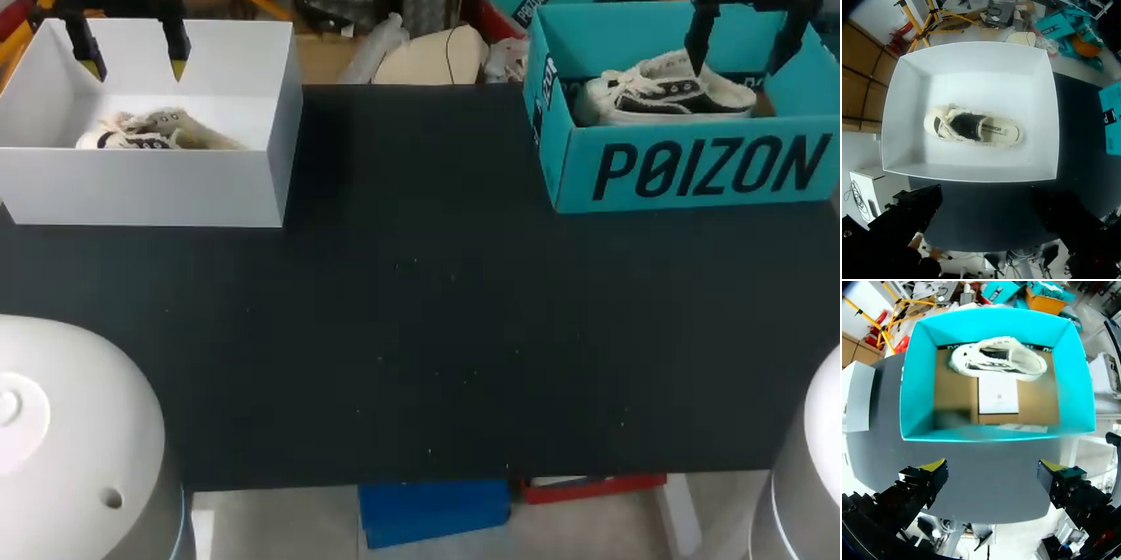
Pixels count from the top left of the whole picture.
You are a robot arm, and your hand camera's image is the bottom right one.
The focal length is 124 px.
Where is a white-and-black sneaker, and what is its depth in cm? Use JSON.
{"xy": [999, 356], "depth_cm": 29.1}
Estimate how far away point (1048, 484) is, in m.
0.09
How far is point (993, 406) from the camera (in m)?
0.35
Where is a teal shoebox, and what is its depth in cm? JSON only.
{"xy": [915, 385], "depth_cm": 23.4}
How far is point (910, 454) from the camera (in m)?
0.35
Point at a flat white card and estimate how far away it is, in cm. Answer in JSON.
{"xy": [998, 394], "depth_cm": 34.6}
